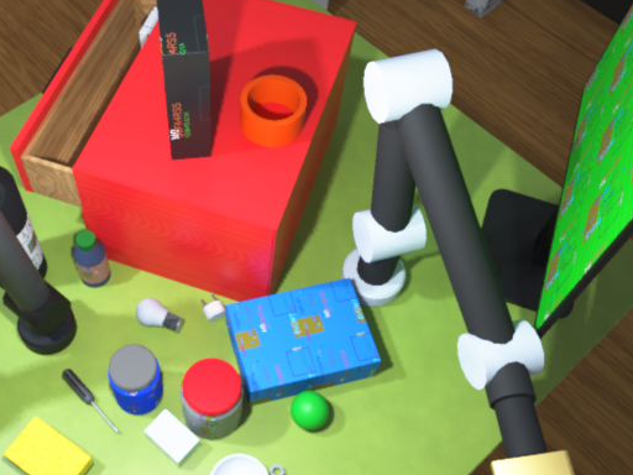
[INFO] depth at the box at (172,438): 43 in.
[INFO] the jar at (135,379) depth: 41 in.
[INFO] the spot at pixel (422,438) camera depth: 46 in.
[INFO] camera proximity the spot at pixel (620,366) vs the spot at pixel (223,151): The spot at pixel (223,151).
[INFO] camera-to-spot at pixel (77,292) distance: 48 in.
[INFO] distance from camera to the spot at pixel (114,37): 51 in.
